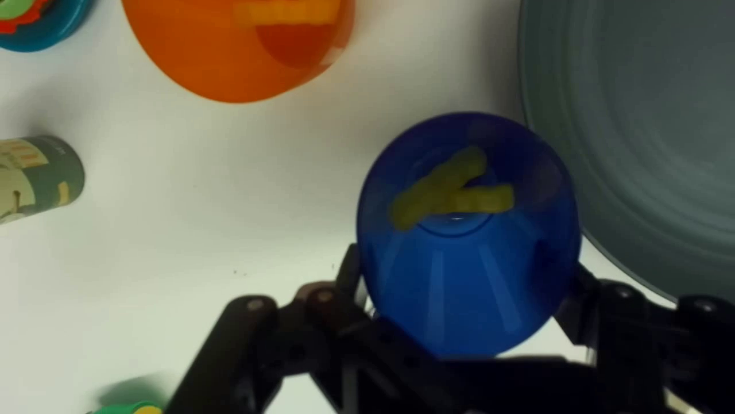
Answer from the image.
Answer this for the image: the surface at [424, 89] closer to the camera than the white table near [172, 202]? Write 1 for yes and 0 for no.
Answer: 1
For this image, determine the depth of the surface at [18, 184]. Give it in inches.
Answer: about 8.3 in
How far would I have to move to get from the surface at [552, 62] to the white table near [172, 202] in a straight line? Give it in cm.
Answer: about 21.4 cm
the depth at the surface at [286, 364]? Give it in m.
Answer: about 0.114 m
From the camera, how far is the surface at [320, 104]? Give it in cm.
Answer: about 21.9 cm
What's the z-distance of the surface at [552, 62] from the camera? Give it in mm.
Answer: about 179 mm
